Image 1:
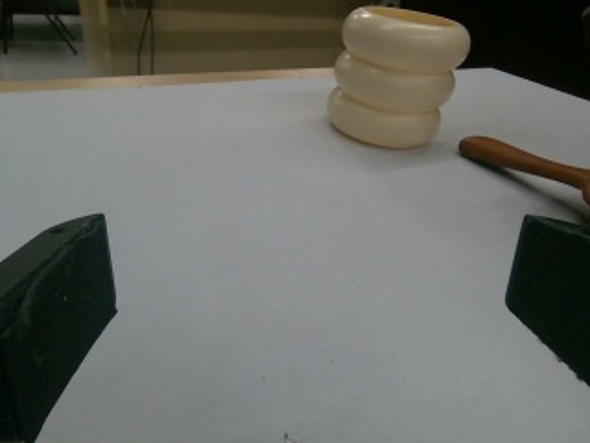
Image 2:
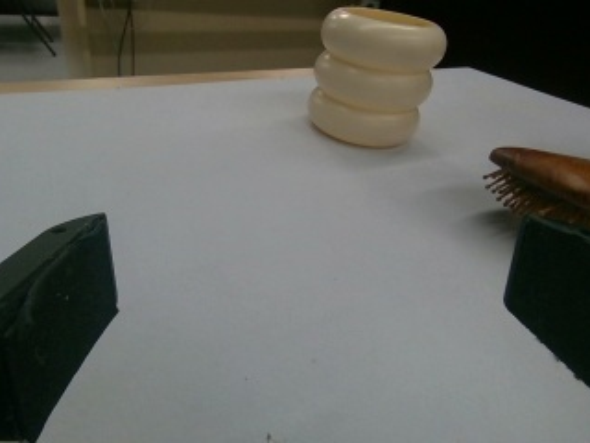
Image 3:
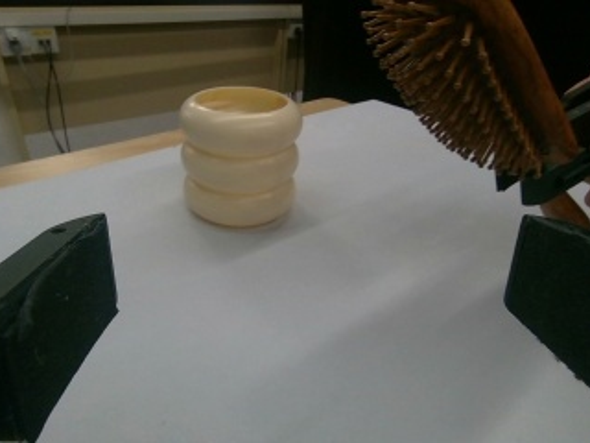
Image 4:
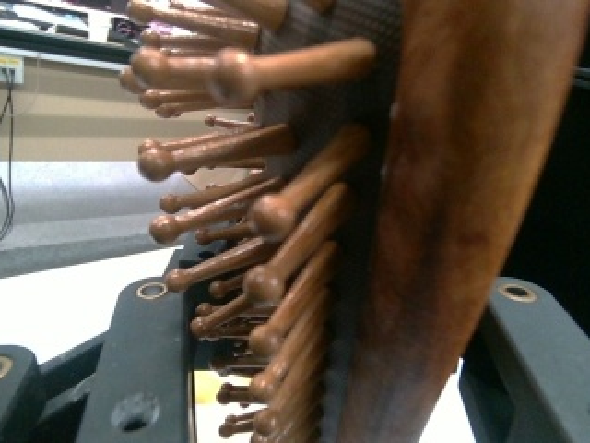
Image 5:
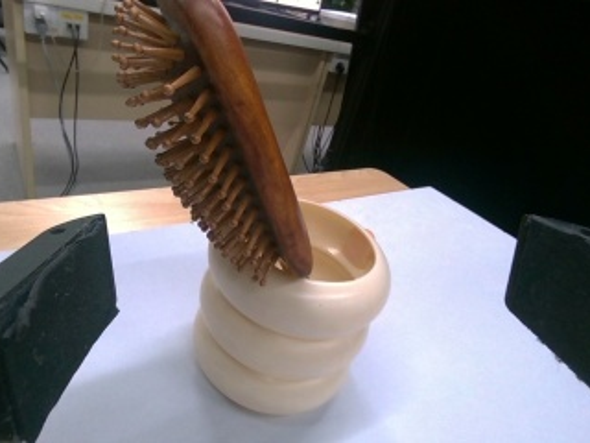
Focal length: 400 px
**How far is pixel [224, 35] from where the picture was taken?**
106mm

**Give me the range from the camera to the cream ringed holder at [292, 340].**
203mm

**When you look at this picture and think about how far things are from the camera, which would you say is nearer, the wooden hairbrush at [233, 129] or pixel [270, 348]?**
The wooden hairbrush at [233, 129]

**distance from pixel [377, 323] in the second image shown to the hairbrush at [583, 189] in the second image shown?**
151mm

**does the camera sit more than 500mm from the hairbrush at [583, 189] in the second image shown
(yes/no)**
No

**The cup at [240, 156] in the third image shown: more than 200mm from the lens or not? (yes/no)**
Yes

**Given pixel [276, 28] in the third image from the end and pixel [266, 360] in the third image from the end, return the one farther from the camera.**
Pixel [276, 28] in the third image from the end

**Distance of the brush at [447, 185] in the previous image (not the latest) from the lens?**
47mm

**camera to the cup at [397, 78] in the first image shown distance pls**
318mm

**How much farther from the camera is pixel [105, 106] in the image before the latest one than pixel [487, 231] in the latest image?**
864mm

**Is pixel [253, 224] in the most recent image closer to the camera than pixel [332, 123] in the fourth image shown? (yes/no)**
No

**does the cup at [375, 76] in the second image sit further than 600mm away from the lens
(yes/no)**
No

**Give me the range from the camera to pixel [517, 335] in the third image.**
272mm

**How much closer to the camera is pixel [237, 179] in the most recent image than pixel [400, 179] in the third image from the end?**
316mm

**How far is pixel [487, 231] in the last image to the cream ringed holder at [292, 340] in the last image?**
413mm

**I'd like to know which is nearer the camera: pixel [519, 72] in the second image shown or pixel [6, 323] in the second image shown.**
Pixel [6, 323] in the second image shown

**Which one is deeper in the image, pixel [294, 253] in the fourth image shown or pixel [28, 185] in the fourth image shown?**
Pixel [28, 185] in the fourth image shown

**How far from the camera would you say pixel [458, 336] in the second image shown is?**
193mm

